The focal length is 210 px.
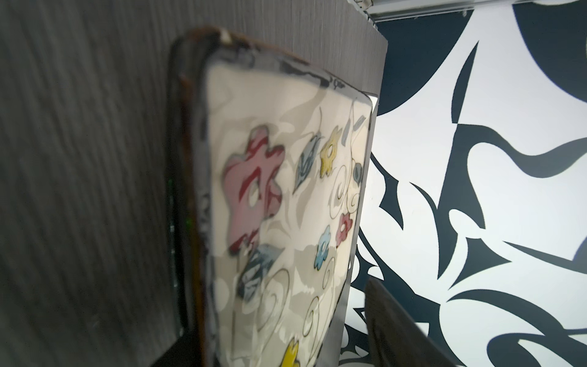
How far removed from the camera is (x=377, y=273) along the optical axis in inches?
18.36

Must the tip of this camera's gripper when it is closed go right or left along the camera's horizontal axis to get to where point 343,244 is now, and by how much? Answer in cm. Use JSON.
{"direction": "right", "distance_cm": 4.7}

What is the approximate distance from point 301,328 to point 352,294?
42.2 centimetres

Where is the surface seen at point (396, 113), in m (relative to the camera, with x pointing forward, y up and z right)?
(0.359, 0.102, 0.168)

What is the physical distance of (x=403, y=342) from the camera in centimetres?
6.2

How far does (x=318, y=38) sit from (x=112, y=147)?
0.461ft

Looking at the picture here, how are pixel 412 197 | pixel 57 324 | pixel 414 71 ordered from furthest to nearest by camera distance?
pixel 412 197
pixel 414 71
pixel 57 324

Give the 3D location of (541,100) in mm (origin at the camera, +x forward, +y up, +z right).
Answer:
(269, 92, 317)

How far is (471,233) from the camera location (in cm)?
35.2

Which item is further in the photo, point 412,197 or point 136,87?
point 412,197

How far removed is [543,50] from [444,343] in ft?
1.677

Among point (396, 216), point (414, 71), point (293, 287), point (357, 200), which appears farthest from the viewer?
point (396, 216)

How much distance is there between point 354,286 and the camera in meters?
0.507

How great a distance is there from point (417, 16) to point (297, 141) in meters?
0.342

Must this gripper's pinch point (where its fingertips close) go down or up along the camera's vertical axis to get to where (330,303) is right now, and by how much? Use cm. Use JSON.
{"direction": "down", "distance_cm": 7.8}

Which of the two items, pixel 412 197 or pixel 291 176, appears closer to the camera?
pixel 291 176

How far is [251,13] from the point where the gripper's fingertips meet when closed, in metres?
0.125

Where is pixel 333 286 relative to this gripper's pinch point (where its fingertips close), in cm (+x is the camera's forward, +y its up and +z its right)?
(12.0, -5.7, 3.4)

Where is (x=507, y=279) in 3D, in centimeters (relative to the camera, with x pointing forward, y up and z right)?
(34.4, -16.4, 34.6)

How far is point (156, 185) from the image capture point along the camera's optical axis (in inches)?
3.06

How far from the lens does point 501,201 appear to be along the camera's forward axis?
1.047 feet

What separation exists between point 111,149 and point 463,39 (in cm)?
40.7

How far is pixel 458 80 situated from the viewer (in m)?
0.306

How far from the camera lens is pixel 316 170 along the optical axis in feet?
0.417

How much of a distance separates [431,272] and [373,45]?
0.401 meters

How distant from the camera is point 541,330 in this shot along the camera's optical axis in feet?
1.109

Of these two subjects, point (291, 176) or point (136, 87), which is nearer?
point (136, 87)
